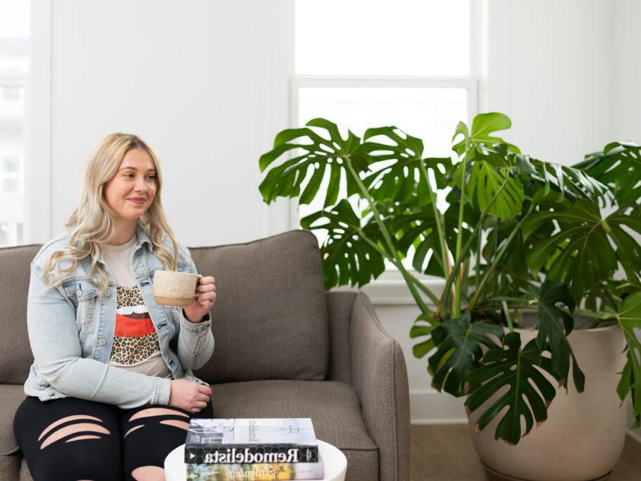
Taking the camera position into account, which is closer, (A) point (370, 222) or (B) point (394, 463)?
(B) point (394, 463)

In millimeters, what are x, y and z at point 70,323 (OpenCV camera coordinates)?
(-639, 213, 1573)

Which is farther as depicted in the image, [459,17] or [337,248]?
[459,17]

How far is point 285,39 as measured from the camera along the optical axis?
2.64 metres

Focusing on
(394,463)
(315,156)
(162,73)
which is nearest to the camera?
(394,463)

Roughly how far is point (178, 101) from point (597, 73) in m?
1.86

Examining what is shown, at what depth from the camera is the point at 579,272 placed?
188 centimetres

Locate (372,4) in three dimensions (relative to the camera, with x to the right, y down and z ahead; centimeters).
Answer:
(24, -109, 281)

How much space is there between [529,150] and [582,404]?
1221 mm

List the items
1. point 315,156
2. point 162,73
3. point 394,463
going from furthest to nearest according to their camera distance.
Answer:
point 162,73 > point 315,156 > point 394,463

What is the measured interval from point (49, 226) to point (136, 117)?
59 centimetres

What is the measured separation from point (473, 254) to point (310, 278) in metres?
0.81

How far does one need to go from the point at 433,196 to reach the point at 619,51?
1.27 metres

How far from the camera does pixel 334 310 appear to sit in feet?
7.26

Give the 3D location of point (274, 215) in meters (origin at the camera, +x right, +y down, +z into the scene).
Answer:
(-0.20, -0.11, 2.66)

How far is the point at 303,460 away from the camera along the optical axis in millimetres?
1053

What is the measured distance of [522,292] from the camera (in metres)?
2.31

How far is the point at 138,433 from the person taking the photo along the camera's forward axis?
4.72ft

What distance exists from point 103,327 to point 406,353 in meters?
1.53

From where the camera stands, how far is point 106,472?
1.36m

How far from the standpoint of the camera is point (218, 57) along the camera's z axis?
262 cm

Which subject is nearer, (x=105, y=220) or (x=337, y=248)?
(x=105, y=220)

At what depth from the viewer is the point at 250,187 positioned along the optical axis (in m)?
2.65
